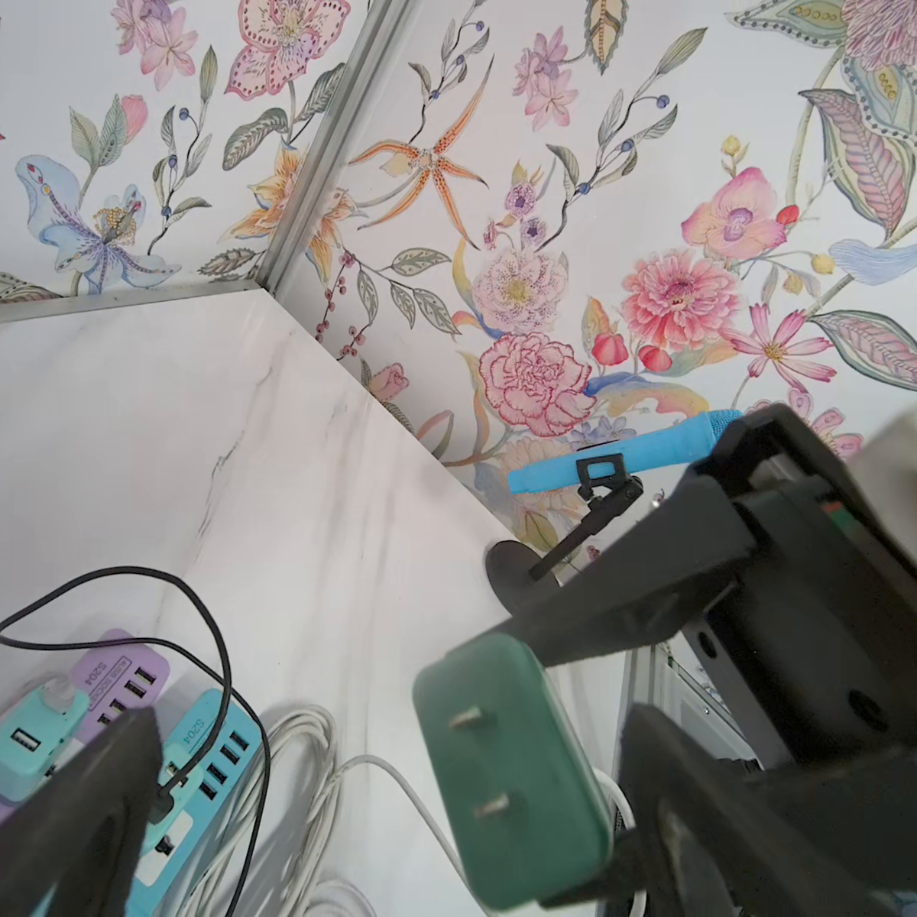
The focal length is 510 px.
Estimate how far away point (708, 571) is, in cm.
11.2
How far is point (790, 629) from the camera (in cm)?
11.2
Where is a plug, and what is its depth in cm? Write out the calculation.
Location: (507, 769)
Edges: (440, 791), (580, 747)
Span in pixels = √((580 − 440)² + (791 − 747)²) = 147 px
Real span ≈ 2.6 cm
Distance from the camera = focal length × real span ÷ span in pixels = 510 × 2.6 ÷ 147 = 9.0 cm
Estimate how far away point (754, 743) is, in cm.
13.0
